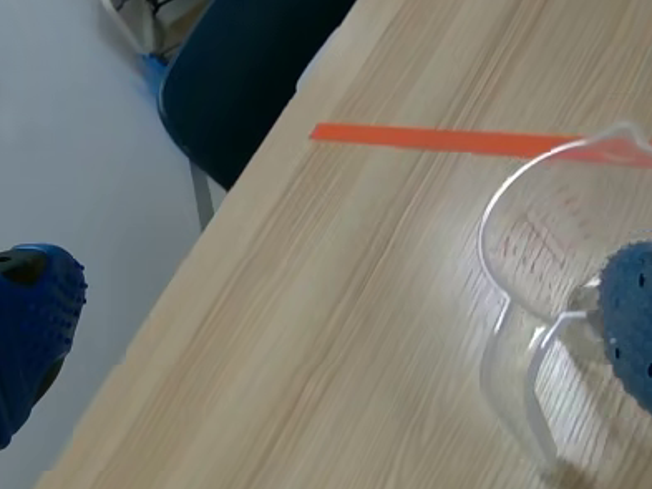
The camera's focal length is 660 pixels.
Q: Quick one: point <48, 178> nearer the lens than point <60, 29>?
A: yes
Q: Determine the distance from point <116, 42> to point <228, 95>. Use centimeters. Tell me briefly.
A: The actual distance between point <116, 42> and point <228, 95> is close to 167.8 centimetres.
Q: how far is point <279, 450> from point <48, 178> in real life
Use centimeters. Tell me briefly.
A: A string stretched from point <48, 178> to point <279, 450> would measure 104.4 centimetres.
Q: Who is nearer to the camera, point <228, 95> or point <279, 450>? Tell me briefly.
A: Of the two, point <228, 95> and point <279, 450>, the one nearest the camera is point <279, 450>.
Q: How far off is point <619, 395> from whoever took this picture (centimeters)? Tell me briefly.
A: Looking through the camera, point <619, 395> is about 33.2 centimetres away.
